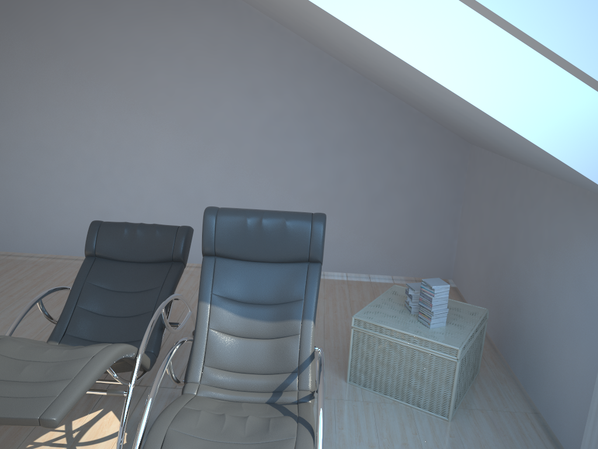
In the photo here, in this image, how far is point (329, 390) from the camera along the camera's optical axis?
11.5 ft

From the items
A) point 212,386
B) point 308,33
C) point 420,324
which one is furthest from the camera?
point 308,33

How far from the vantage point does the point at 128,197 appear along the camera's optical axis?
5522 mm

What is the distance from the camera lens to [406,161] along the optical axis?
17.4 feet

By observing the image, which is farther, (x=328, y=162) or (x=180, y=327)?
(x=328, y=162)

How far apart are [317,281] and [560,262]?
59.5 inches

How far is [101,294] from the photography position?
3495mm

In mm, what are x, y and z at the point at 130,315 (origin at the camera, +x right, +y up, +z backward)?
(-1109, -598, -3410)

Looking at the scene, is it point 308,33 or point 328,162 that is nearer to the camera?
point 308,33

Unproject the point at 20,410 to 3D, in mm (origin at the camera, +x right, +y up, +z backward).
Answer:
(-1116, -744, -2073)

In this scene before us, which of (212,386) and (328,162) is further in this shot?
(328,162)

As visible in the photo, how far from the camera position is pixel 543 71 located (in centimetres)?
229

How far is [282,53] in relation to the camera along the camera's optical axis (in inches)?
200

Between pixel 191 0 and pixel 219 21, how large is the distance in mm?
329

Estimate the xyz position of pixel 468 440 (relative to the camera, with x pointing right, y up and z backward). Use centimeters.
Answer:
(101, -129, -309)

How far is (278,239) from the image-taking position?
3.06 m

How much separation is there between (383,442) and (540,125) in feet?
6.40

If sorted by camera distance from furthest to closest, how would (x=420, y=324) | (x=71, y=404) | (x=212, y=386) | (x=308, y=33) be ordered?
(x=308, y=33) > (x=420, y=324) > (x=212, y=386) > (x=71, y=404)

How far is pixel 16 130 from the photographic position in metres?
5.39

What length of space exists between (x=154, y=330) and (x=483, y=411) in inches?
86.3

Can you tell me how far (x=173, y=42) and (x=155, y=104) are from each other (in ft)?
2.10

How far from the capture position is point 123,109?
5.29 m

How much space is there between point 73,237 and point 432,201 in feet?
12.8
